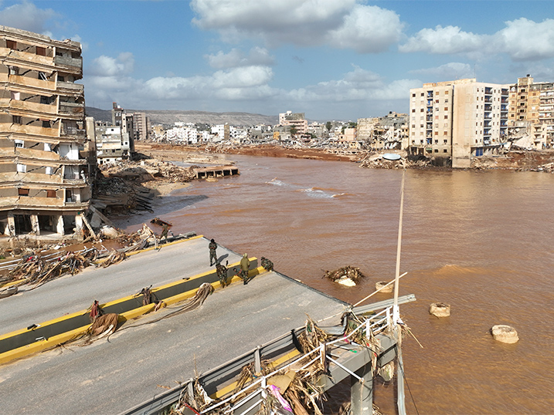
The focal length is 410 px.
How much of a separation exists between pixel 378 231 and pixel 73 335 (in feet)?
85.1

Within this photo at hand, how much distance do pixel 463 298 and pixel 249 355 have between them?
14996mm

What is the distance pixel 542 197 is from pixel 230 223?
36.2 meters

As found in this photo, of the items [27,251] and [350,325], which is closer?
[350,325]

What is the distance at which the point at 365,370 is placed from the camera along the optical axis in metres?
9.93

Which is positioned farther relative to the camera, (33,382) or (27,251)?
(27,251)

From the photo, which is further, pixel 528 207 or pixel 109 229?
pixel 528 207

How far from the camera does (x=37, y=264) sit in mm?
15561

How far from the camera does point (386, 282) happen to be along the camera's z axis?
21347 mm

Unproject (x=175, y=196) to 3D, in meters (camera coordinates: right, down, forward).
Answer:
(-13.14, -1.45, 53.71)

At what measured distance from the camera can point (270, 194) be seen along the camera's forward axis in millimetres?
53251

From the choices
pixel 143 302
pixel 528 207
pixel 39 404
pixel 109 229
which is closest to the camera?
pixel 39 404

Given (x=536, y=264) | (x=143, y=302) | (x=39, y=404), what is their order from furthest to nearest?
(x=536, y=264)
(x=143, y=302)
(x=39, y=404)

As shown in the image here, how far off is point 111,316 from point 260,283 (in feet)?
15.5

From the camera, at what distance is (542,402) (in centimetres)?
1225

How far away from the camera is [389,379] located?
1041 cm

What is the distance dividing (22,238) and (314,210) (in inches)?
1007

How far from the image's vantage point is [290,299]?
40.0ft

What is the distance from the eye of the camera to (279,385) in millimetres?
7985

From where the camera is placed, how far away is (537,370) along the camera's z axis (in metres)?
13.8

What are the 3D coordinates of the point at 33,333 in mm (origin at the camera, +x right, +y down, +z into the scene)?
(-5859, 3045, 10022)

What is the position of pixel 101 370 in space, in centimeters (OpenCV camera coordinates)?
(-382, 356, 903)

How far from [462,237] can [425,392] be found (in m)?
20.0
